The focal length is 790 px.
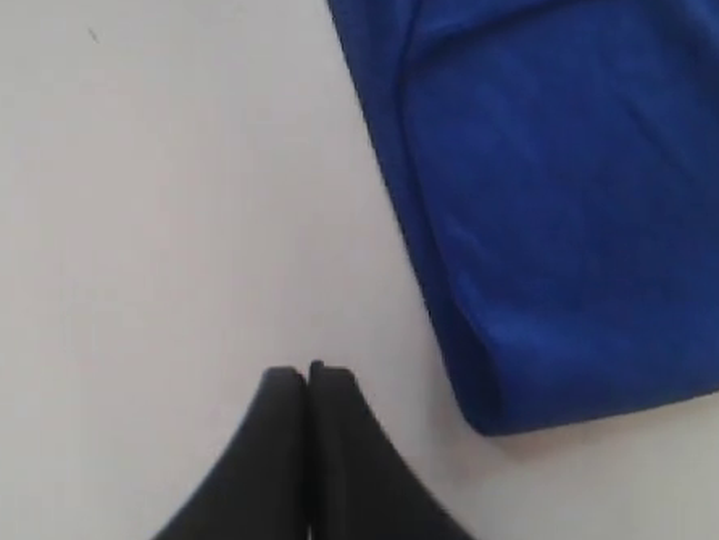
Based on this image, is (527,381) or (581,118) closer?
(527,381)

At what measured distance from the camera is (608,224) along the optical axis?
1.160ft

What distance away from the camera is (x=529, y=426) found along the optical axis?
306 mm

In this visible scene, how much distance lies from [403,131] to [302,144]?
0.146 feet

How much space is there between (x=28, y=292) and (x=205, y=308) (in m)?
0.062

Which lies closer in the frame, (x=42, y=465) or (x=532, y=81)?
(x=42, y=465)

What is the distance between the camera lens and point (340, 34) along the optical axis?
33.9 centimetres

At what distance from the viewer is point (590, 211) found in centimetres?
35.2

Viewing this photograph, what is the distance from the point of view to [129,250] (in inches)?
11.20

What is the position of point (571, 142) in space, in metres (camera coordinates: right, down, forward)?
(0.093, -0.057, 0.357)

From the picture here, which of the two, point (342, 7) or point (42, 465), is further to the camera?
point (342, 7)

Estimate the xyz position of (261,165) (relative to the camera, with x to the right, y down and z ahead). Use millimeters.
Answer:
(-39, -42, 312)

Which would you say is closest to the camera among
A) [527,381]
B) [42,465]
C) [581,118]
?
[42,465]

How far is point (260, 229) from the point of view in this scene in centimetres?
30.5

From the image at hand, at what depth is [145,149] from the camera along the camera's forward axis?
296 millimetres

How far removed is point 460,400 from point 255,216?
0.105m

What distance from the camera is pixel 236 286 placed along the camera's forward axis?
0.296m

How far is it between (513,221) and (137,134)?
6.22 inches

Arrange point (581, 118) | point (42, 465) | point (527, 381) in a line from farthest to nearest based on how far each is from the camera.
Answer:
1. point (581, 118)
2. point (527, 381)
3. point (42, 465)

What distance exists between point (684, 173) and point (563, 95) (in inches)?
2.63

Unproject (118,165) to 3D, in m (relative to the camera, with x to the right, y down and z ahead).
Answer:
(-0.091, -0.039, 0.291)

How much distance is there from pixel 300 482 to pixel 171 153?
230 mm

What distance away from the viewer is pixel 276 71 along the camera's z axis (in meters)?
0.326
